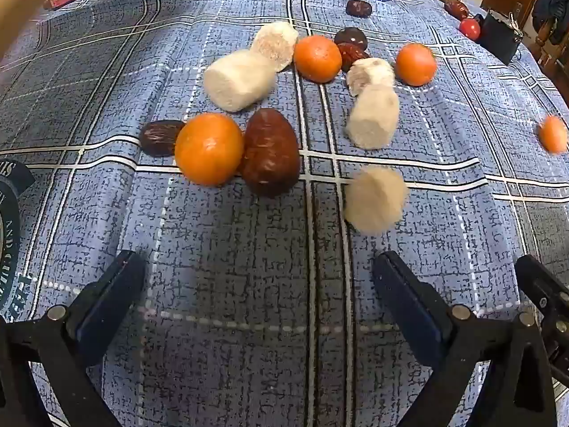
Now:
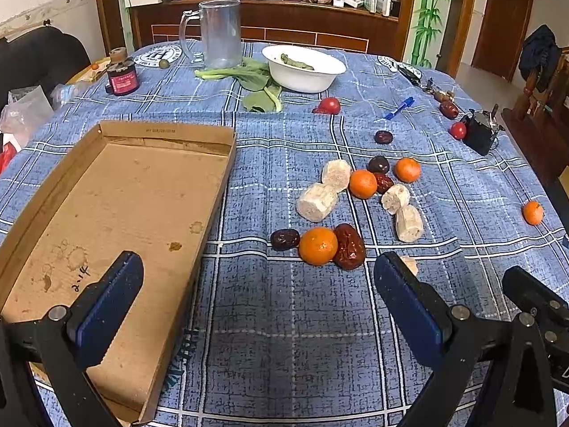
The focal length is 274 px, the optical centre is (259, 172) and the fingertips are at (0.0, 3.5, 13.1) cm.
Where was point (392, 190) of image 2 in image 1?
[361, 63]
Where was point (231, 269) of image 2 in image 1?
[83, 187]
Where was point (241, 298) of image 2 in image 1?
[77, 233]
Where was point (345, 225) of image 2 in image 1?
[266, 110]
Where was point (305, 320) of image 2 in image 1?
[171, 285]
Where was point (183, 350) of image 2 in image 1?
[13, 305]
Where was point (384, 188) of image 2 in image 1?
[351, 62]
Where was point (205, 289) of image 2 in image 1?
[49, 216]
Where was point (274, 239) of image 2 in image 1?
[144, 135]
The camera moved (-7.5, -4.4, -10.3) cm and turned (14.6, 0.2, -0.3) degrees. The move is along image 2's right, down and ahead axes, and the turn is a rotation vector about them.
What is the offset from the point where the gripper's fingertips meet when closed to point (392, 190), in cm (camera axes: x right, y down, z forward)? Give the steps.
Same point in image 1: (361, 63)
Lens distortion: too large to triangulate
Depth ~ 26.4 cm
Right of the camera ~ 14.1 cm
Down from the camera ~ 1.9 cm
Offset = (right, down, depth) - fingertips = (14.1, 1.9, 26.4) - (0.0, 3.5, 13.1) = (14.1, -1.6, 13.3) cm
Between the fingers? no
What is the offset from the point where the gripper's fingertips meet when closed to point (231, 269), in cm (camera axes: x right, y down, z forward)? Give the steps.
Same point in image 1: (83, 187)
Lens distortion: too large to triangulate
Depth ~ 22.4 cm
Right of the camera ~ -2.4 cm
Down from the camera ~ 8.4 cm
Offset = (right, down, depth) - fingertips = (-2.4, 8.4, 22.4) - (0.0, 3.5, 13.1) = (-2.4, 4.9, 9.3) cm
Between the fingers? no
